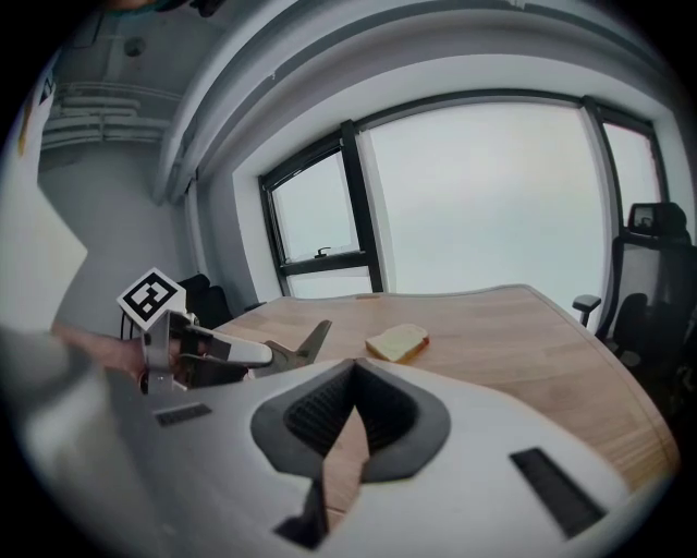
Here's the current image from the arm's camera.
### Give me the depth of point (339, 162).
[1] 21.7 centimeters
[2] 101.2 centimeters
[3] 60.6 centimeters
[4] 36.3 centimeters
[2] 101.2 centimeters

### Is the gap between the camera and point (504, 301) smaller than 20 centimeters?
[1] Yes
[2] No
[2] No

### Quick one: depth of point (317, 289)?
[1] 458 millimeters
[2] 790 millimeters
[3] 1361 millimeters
[3] 1361 millimeters

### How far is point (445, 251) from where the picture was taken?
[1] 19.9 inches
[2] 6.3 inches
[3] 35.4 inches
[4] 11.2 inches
[3] 35.4 inches

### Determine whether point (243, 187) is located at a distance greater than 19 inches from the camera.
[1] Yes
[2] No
[1] Yes

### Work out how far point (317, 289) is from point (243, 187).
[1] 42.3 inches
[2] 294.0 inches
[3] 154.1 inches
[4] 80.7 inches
[1] 42.3 inches

